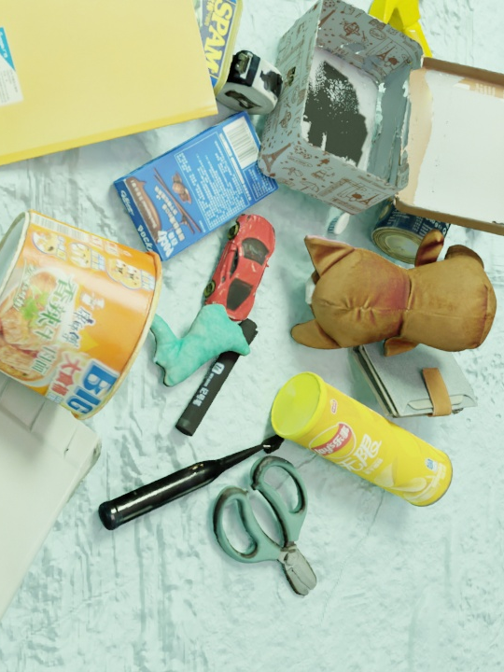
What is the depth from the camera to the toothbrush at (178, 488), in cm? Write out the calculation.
Edge pixels: (100, 519), (278, 435)
Physical size parallel to the image plane ≈ 18.9 cm
Apparent size = √((278 − 100)² + (519 − 435)²) = 197 px
Focal length ≈ 860 px
Depth = focal length × physical size ÷ apparent size = 860 × 18.9 ÷ 197 = 82.5 cm
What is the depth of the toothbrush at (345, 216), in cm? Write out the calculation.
Edge pixels: (417, 88), (417, 234)
Physical size parallel to the image plane ≈ 15.6 cm
Apparent size = 234 − 88 = 146 px
Depth = focal length × physical size ÷ apparent size = 860 × 15.6 ÷ 146 = 91.9 cm
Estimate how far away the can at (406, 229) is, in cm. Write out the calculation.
Edge pixels: (380, 209), (446, 235)
Physical size parallel to the image plane ≈ 7.7 cm
Apparent size = √((446 − 380)² + (235 − 209)²) = 71 px
Depth = focal length × physical size ÷ apparent size = 860 × 7.7 ÷ 71 = 93.3 cm
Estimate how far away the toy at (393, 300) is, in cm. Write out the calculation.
Edge pixels: (292, 327), (493, 319)
Physical size parallel to the image plane ≈ 20.6 cm
Apparent size = √((493 − 292)² + (327 − 319)²) = 201 px
Depth = focal length × physical size ÷ apparent size = 860 × 20.6 ÷ 201 = 88.1 cm
